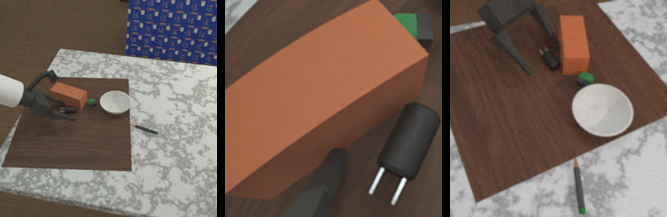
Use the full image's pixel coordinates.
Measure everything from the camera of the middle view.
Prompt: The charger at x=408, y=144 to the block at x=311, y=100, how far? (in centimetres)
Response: 5.2 centimetres.

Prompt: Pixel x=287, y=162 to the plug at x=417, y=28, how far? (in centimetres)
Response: 11.5 centimetres.

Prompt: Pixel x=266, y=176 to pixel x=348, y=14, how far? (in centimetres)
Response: 9.1 centimetres.

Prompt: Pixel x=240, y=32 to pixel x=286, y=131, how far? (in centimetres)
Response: 14.1 centimetres.

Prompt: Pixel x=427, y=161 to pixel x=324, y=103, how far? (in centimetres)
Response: 7.1 centimetres.

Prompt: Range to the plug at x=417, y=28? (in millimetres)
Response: 153 millimetres.

